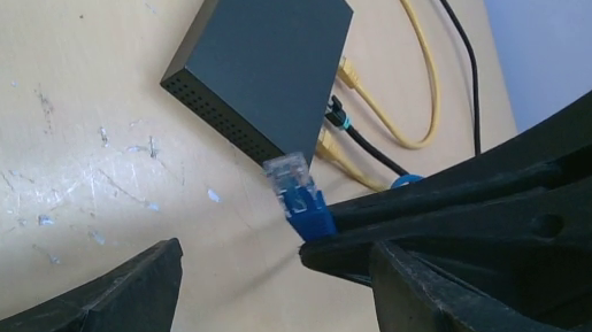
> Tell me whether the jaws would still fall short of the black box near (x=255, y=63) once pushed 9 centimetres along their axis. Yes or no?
Yes
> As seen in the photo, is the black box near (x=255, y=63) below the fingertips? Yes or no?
No
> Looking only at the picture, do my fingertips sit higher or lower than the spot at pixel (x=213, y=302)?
Higher
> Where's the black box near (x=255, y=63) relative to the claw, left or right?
Left
